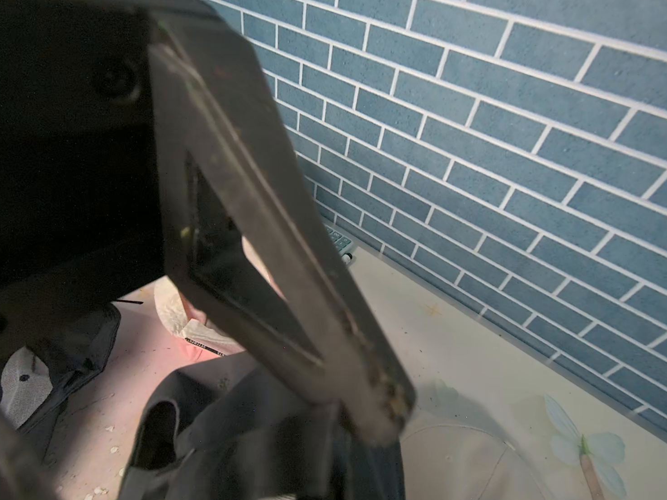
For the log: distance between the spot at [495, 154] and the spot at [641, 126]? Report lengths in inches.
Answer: 5.7
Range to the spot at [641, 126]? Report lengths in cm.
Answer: 33.6
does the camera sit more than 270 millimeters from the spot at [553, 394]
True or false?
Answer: true
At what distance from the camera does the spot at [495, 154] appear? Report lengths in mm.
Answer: 430
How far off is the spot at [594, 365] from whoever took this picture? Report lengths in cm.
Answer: 48.1
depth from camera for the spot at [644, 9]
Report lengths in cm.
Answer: 29.9
